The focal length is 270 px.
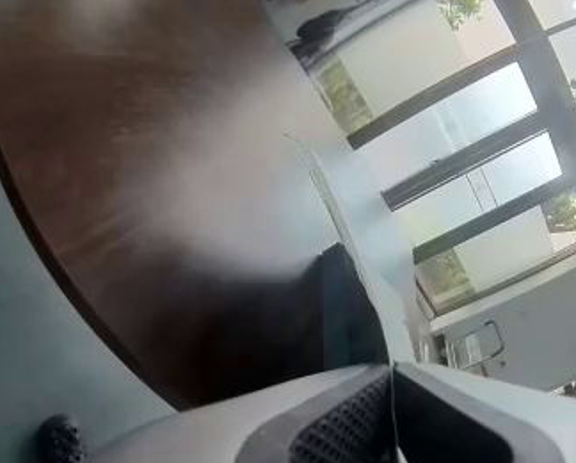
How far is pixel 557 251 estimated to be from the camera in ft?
7.25

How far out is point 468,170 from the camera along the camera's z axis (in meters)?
2.43

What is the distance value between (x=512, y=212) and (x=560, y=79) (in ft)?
5.41

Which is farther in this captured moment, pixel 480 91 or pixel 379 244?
pixel 480 91

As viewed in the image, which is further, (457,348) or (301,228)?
(457,348)

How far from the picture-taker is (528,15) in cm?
156.6

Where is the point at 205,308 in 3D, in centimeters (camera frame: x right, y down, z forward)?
(-6.5, 5.8, 21.1)

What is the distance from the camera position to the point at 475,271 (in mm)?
2779

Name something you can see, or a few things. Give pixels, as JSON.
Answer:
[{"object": "table", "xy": [112, 145]}]

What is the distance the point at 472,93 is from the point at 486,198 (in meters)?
1.20

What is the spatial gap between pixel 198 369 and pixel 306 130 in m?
0.49

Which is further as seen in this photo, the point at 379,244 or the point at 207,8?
the point at 379,244

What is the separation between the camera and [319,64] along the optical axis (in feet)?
9.04

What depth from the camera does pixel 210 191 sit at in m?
0.27

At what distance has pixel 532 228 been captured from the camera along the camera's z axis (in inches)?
90.04

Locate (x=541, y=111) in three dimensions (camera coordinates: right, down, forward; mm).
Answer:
(2558, -1347, 1851)

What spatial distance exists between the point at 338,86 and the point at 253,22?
250.1 cm

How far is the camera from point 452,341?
2.78 metres
